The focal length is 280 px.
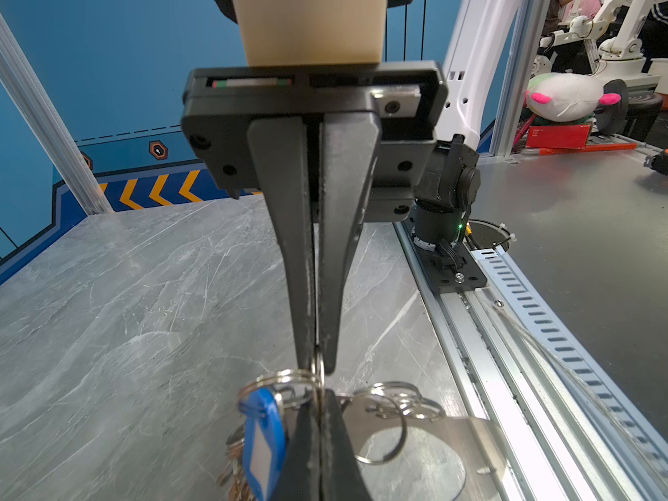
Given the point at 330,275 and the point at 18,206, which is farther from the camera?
the point at 18,206

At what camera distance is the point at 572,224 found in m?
0.447

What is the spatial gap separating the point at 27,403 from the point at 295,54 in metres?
0.437

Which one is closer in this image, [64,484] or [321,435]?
[321,435]

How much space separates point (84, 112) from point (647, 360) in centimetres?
99.7

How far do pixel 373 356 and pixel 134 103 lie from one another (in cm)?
70.0

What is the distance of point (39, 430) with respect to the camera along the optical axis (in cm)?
27.0

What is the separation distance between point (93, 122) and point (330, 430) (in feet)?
2.752

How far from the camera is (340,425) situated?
7.6 centimetres

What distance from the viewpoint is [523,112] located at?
0.640m

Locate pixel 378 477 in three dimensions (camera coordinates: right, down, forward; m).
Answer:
(0.034, 0.166, 0.224)

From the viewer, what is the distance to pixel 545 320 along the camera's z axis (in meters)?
0.322

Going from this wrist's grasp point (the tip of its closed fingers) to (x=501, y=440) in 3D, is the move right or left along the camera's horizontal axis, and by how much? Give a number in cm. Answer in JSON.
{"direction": "right", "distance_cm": 14.1}

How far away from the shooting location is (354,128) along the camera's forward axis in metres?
0.095

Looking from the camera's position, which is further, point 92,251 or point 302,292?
point 92,251

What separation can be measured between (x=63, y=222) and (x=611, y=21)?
5.283 ft

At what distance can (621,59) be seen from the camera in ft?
2.917

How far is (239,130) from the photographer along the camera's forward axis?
0.333 feet

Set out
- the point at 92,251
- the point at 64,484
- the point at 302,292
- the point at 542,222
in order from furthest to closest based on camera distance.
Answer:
the point at 92,251 > the point at 542,222 > the point at 64,484 > the point at 302,292

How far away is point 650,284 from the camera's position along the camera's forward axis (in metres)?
0.346

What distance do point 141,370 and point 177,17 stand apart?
595 mm

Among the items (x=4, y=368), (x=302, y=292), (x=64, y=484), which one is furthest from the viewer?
(x=4, y=368)

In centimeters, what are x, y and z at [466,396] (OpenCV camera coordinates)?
(12.1, 12.6, 26.8)

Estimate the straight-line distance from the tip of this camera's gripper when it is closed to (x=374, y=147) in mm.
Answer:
84

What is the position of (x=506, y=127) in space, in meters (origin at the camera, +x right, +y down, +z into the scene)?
(0.374, -0.251, 0.629)

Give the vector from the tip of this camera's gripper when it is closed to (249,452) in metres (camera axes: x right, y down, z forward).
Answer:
(-0.024, 0.018, 0.005)

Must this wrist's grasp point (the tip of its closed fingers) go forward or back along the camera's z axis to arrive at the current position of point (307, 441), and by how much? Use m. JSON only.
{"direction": "back", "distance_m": 0.024}
